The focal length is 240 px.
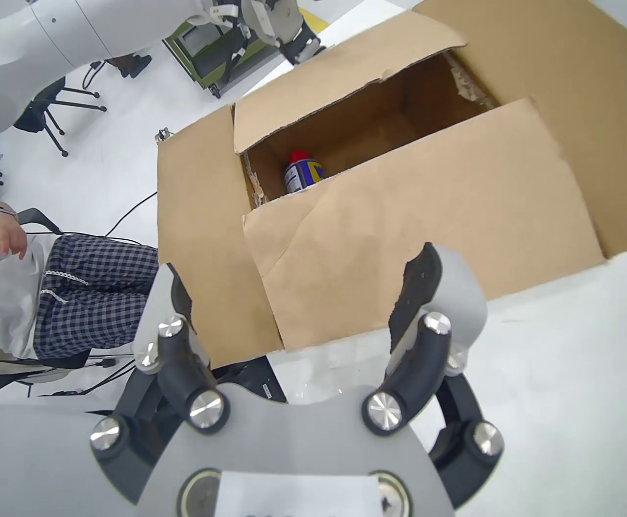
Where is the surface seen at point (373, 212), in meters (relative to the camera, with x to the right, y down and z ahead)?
(0.059, -0.032, 0.192)

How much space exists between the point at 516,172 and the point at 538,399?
25.9cm

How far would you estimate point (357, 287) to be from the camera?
0.613ft

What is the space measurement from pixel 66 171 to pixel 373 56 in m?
2.830

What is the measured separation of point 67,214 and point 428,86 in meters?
2.522

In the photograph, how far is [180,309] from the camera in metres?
0.093

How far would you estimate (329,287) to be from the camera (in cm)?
19.3

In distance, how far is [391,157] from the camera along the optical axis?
195mm

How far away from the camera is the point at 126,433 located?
0.062 meters

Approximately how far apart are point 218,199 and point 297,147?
0.467 ft

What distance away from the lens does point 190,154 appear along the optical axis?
0.975 feet

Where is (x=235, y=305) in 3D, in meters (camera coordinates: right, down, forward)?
(-0.062, 0.051, 0.218)

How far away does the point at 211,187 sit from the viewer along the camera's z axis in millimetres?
269

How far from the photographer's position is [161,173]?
305 millimetres

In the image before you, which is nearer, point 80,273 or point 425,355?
point 425,355

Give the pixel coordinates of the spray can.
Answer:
[304,172]

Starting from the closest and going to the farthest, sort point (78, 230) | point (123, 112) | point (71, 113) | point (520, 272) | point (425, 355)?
point (425, 355) → point (520, 272) → point (78, 230) → point (123, 112) → point (71, 113)

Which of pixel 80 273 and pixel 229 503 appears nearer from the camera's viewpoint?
pixel 229 503
